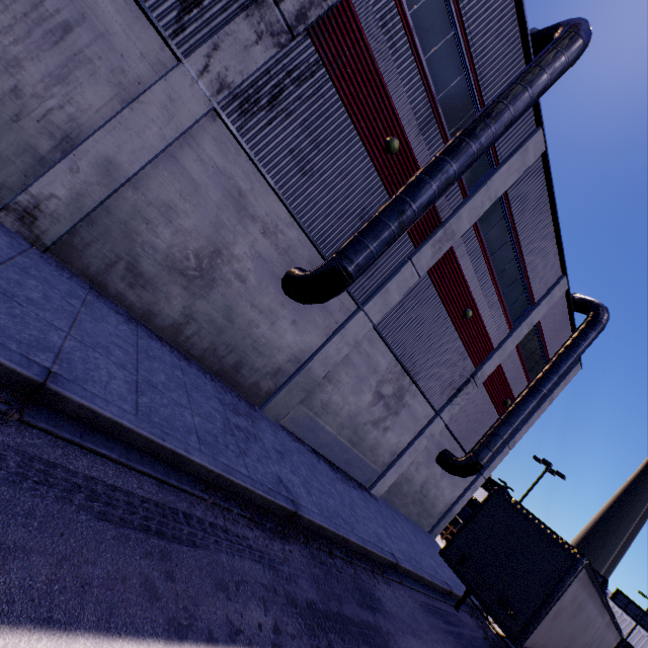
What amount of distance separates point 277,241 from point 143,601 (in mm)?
8043

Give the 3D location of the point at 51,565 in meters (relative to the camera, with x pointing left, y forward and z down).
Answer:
(2.20, 2.61, 1.94)

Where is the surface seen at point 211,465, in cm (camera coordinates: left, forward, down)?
(184, 528, 230)

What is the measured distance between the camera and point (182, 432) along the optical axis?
544cm

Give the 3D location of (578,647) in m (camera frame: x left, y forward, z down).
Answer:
(-9.28, 11.80, 11.79)

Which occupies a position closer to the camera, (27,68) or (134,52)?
(27,68)

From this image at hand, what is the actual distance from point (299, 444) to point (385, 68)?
11.9m

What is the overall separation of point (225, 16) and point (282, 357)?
868 cm

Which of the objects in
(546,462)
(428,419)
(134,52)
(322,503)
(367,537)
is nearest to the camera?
(134,52)

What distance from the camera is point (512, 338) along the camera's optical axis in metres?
16.6

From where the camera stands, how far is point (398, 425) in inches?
589

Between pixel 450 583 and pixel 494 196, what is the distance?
608 inches

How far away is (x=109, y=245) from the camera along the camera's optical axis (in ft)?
24.6

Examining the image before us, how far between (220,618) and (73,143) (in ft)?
28.0

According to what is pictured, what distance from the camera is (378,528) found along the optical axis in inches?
430

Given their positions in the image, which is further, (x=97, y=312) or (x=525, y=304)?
(x=525, y=304)

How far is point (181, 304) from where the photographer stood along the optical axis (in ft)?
28.5

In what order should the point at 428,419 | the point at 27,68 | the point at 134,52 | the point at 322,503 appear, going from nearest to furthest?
1. the point at 27,68
2. the point at 134,52
3. the point at 322,503
4. the point at 428,419

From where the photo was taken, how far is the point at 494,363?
16625 mm

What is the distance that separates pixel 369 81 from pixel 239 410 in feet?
32.2

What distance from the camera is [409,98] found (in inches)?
383

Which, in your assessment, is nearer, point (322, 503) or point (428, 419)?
point (322, 503)

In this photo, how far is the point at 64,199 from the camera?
6688 millimetres
